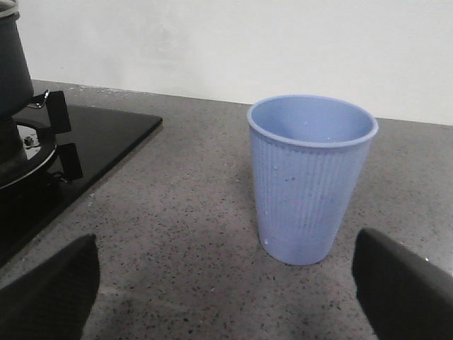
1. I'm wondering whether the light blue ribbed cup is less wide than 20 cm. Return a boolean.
True
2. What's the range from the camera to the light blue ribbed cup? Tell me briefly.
That's 20 cm.
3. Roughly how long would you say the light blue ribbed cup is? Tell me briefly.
12 cm, roughly.
